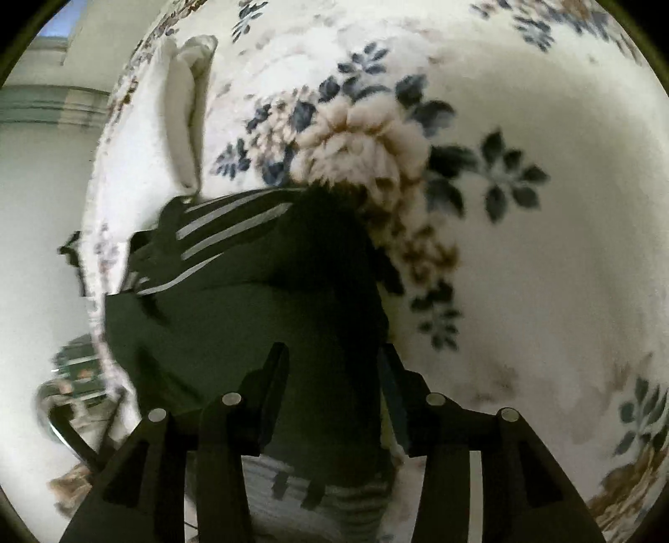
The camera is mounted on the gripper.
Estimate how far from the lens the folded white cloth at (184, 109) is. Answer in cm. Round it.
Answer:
About 21 centimeters.
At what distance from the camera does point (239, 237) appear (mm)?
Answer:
Roughly 173 millimeters.
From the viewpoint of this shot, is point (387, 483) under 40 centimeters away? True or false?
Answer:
True.
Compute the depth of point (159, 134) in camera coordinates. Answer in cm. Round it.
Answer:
It's 18 centimeters away.
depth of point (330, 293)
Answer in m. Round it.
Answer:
Point (330, 293) sits about 0.14 meters away.
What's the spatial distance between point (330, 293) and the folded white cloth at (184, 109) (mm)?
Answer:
approx 276 millimeters
